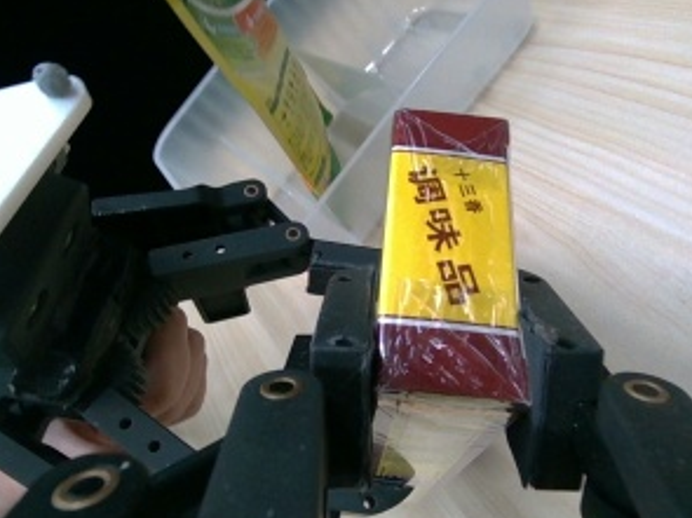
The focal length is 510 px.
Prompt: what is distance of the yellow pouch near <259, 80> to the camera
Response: Roughly 26.1cm from the viewpoint.

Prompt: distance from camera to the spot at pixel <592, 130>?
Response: It's about 25.1cm away.

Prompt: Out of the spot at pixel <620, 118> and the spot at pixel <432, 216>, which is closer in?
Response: The spot at pixel <432, 216>.

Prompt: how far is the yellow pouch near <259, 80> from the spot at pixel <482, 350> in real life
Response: Around 22.0cm.

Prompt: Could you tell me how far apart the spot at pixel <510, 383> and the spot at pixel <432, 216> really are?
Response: Close to 3.2cm.

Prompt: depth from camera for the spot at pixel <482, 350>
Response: 7.8cm, roughly.

